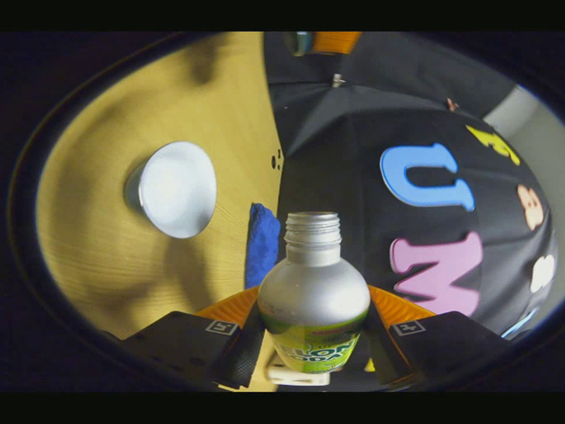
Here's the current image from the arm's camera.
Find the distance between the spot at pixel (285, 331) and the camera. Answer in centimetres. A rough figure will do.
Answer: 8
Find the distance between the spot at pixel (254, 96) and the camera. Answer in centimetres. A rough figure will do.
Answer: 31
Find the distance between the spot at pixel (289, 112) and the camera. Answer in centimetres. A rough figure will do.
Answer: 56
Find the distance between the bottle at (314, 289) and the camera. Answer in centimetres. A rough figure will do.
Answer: 8
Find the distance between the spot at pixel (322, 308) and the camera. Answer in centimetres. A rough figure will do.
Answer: 8
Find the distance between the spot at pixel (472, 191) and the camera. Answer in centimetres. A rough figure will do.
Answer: 35
